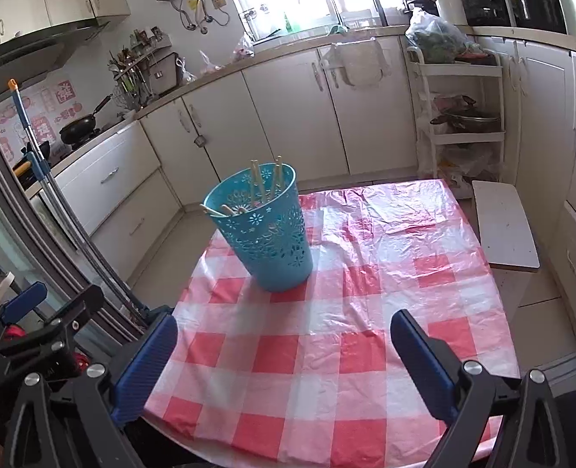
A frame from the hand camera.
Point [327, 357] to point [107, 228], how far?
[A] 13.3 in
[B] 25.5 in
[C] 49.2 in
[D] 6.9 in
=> [C]
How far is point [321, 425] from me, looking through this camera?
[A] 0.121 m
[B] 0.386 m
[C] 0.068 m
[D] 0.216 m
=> [D]
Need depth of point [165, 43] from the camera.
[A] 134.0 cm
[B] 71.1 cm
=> [A]
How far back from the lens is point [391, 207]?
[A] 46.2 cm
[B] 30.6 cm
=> [A]
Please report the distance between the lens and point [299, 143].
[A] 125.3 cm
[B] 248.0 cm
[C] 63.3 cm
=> [A]
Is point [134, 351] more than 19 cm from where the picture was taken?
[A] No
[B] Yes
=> [A]
